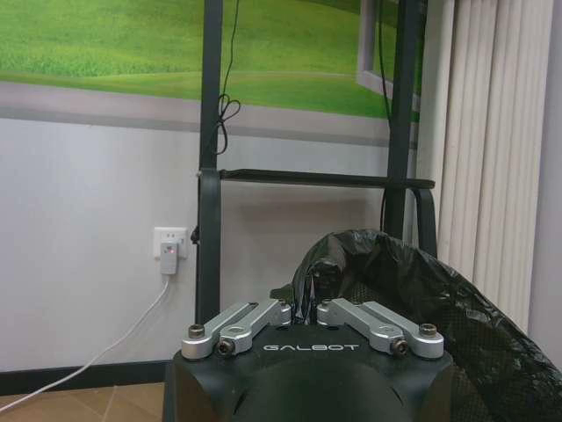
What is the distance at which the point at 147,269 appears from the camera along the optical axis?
0.923 metres

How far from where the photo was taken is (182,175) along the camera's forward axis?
92.1cm

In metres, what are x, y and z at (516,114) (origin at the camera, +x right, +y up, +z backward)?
(0.674, 0.292, -0.984)

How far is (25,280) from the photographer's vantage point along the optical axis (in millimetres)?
857

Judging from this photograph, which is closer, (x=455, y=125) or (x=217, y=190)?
(x=217, y=190)

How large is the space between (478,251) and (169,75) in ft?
3.229

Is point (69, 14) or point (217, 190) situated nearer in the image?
point (217, 190)

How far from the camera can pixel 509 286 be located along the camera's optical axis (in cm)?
102.5

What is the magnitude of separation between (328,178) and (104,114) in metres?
0.589

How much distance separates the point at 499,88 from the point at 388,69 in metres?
0.310

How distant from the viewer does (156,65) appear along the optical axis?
34.62 inches

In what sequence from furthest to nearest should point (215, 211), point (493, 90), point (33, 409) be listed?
point (493, 90), point (33, 409), point (215, 211)

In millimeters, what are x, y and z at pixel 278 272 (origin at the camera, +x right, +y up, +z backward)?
(-9, -165, -1010)

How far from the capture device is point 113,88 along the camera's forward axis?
861 mm

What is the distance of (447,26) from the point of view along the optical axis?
0.923 metres

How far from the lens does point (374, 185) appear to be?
0.785 meters

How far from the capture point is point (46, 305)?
0.873 metres

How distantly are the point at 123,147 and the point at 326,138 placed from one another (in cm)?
55.1

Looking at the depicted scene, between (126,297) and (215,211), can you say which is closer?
(215,211)

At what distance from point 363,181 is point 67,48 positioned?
773 mm

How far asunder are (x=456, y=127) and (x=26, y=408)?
4.256 feet

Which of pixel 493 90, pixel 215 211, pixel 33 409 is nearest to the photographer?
pixel 215 211

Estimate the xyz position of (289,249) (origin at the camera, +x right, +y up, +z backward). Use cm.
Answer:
(2.1, -9.6, -101.2)
